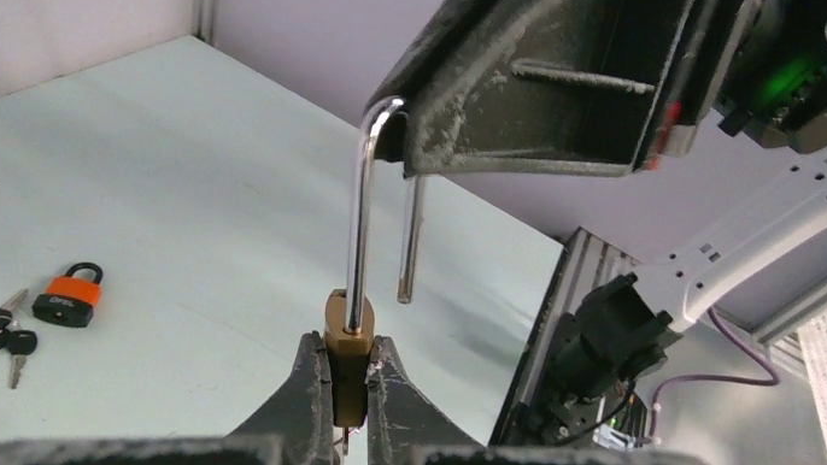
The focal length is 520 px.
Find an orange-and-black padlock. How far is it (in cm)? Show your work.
Pixel: (65, 306)
Opposite edges: (49, 284), (96, 303)
Apparent size = √((96 − 49)² + (303 − 284)²) = 51 px
Actual size ≈ 4.4 cm
Depth = focal length × actual size ÷ apparent size = 520 × 4.4 ÷ 51 = 44.9 cm
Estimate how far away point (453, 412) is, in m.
0.523
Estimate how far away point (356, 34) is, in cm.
79.2
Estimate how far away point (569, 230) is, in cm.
81.8
